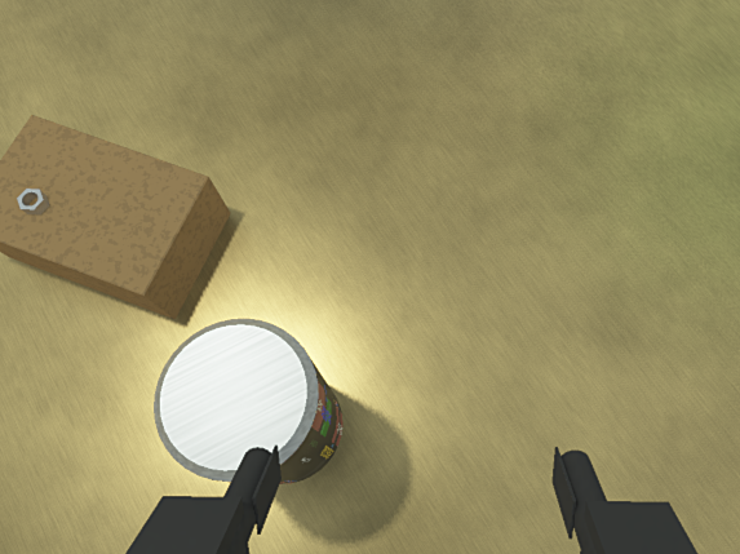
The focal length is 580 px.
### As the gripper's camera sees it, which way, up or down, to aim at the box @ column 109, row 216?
Up.

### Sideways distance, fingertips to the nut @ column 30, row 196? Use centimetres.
Left by 22.6 cm.

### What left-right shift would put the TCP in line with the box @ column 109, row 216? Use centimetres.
Left by 18.1 cm.

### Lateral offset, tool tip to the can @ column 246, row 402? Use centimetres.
Left by 6.9 cm.

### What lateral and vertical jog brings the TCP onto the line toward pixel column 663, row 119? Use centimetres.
Right by 17.2 cm; up by 7.4 cm.

